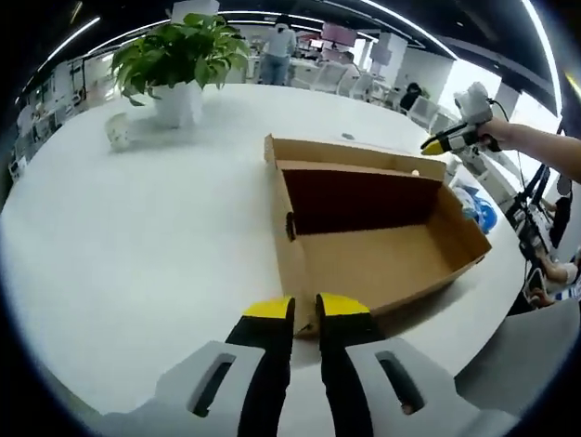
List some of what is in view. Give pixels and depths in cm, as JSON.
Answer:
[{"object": "brown cardboard shoe box", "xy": [367, 241], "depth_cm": 26.4}]

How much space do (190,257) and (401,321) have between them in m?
0.269

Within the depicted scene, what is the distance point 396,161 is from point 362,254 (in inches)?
10.37

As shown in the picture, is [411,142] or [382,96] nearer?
[411,142]

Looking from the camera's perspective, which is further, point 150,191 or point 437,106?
point 437,106

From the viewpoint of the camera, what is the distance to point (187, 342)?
0.148 meters

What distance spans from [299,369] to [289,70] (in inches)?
126.83

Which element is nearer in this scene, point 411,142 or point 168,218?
point 168,218

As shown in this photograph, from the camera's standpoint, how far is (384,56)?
2488 millimetres

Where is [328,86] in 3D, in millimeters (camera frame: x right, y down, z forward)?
(447, -1623, 2007)

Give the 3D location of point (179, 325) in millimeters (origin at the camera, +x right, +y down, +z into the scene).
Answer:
(-116, 112, 157)

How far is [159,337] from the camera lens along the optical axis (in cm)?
14.2

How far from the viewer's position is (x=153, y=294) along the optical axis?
6.72 inches

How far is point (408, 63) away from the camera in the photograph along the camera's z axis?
12.541 ft

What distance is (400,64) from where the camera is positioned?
13.140ft

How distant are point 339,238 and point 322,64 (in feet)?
7.491

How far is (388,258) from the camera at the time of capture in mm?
248

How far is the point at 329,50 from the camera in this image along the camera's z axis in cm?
239.0
